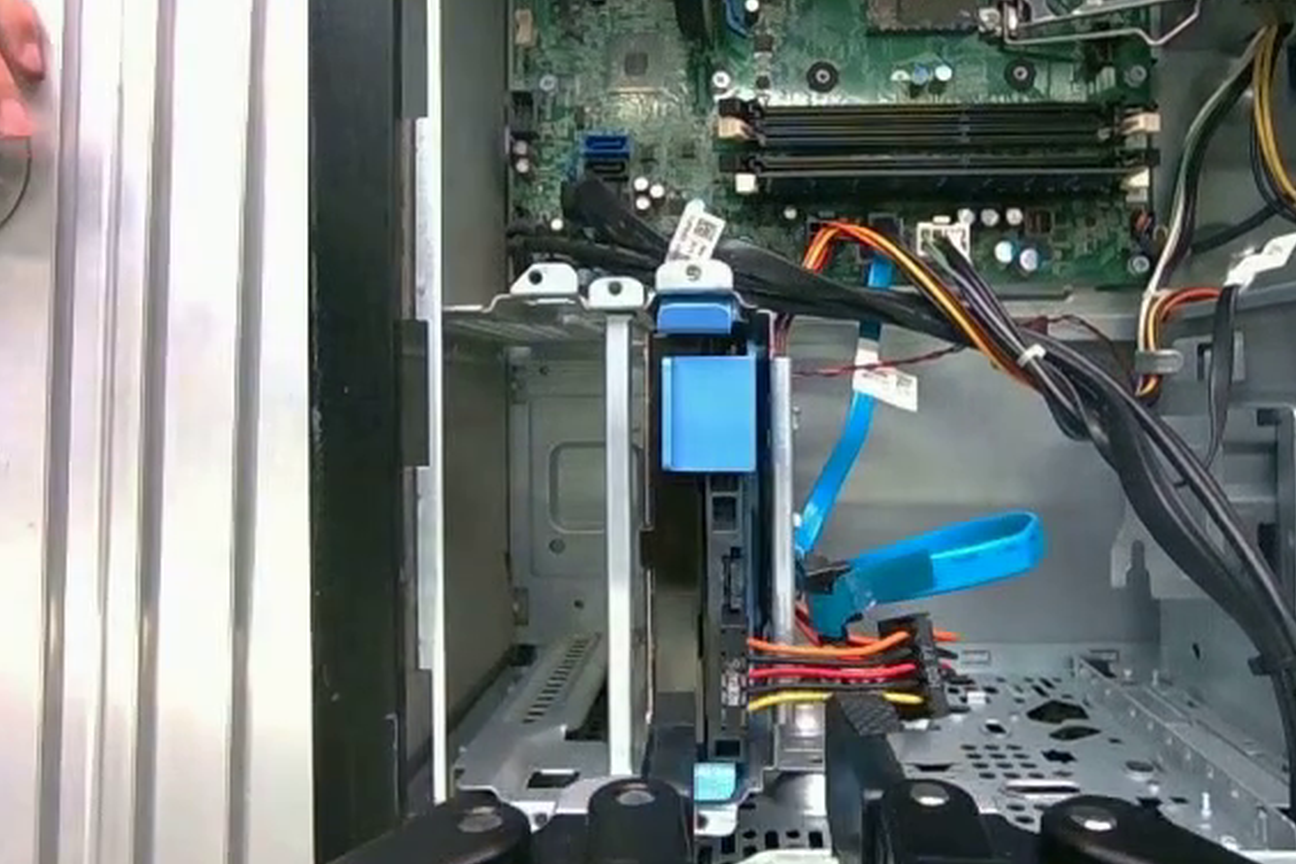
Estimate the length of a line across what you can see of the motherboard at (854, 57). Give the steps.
Physical size ≈ 24.3 cm
Endpoints: (511, 57), (1152, 57)
Size in the image = 1152 − 511 = 641 px
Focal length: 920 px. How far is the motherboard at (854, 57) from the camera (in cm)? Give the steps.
Distance from the camera = focal length × physical size / size in the image = 920 × 24.3 / 641 = 34.9 cm
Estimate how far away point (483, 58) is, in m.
0.314
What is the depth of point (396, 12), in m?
0.196
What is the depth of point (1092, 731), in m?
0.292
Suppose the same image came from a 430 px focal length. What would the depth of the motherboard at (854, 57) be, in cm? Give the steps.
Distance from the camera = focal length × physical size / size in the image = 430 × 24.3 / 641 = 16.3 cm
